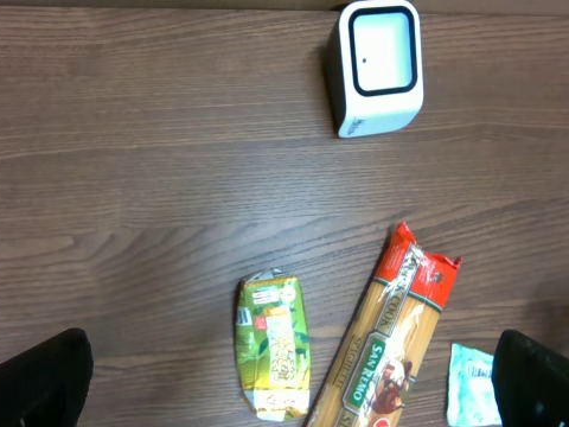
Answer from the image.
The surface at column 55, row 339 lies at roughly 9 centimetres from the camera.
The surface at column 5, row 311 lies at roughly 37 centimetres from the camera.
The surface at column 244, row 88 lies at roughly 44 centimetres from the camera.
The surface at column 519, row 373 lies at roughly 8 centimetres from the camera.
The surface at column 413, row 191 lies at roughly 46 centimetres from the camera.
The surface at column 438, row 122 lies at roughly 48 centimetres from the camera.
